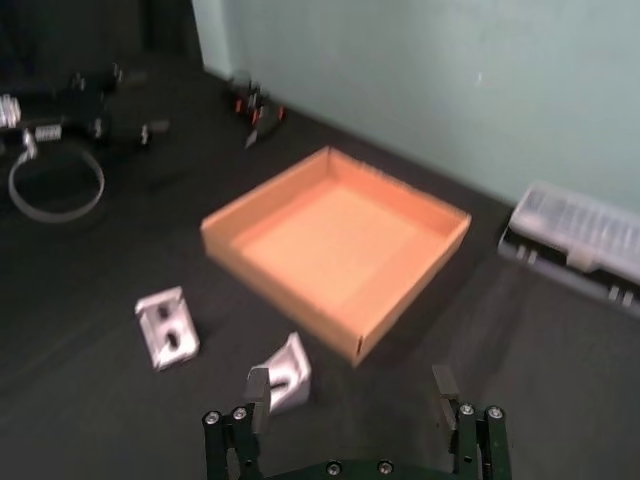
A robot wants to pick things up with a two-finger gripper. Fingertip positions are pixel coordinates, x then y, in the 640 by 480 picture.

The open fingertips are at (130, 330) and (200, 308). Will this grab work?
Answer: Yes

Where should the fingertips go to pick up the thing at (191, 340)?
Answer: [[134, 339], [198, 313]]

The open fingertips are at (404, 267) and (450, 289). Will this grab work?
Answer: Yes

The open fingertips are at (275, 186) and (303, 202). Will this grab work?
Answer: Yes

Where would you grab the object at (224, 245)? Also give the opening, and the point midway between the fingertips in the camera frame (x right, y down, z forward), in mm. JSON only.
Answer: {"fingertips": [[385, 291], [423, 316]], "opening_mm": 42, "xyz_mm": [80, 59, 370]}

